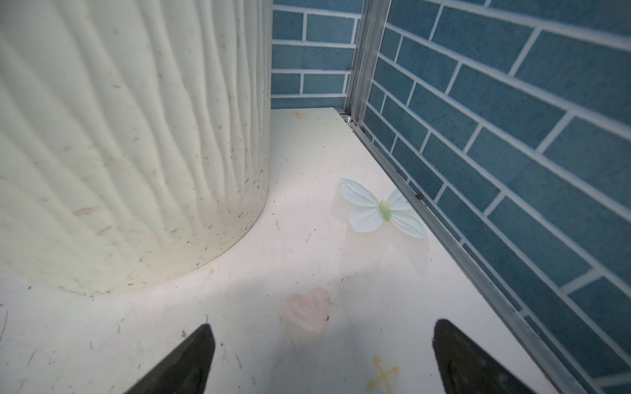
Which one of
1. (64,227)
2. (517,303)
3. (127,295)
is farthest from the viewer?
(517,303)

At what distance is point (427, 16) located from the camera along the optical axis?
300 millimetres

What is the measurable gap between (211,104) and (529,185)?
0.295 metres

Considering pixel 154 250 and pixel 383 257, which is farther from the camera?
pixel 383 257

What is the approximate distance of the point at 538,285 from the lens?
0.775ft

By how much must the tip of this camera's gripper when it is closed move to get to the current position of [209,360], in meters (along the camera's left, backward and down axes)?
(0.044, 0.004, 0.008)

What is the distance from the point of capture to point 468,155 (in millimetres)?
279

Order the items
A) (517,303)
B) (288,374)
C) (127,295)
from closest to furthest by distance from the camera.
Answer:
1. (288,374)
2. (127,295)
3. (517,303)

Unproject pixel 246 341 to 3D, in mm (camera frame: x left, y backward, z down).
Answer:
(53, -158, 90)

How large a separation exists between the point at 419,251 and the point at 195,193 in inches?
8.29

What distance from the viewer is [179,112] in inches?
4.19

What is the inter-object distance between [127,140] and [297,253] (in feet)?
0.485

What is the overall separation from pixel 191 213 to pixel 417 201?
0.835 feet

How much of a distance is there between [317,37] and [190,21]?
0.361 m

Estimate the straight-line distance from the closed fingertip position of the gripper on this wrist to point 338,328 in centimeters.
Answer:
8.7

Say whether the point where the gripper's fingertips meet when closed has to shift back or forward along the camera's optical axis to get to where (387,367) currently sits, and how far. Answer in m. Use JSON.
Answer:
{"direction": "forward", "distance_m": 0.064}

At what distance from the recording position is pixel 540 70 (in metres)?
0.204

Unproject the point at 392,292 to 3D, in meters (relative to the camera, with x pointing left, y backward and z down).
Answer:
(-0.063, -0.198, 0.072)

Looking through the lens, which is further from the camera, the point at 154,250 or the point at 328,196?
the point at 328,196

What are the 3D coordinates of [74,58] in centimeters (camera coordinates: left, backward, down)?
(8.4, -7.6, -4.7)

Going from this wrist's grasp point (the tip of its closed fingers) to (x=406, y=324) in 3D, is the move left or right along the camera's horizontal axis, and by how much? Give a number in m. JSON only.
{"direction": "right", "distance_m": 0.070}

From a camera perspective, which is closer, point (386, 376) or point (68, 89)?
point (68, 89)

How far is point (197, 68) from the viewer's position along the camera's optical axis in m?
0.105

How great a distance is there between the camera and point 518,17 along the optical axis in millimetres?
211

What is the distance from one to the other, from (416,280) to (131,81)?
23.3 cm

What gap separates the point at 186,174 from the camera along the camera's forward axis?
5.01 inches

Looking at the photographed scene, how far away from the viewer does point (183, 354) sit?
75mm
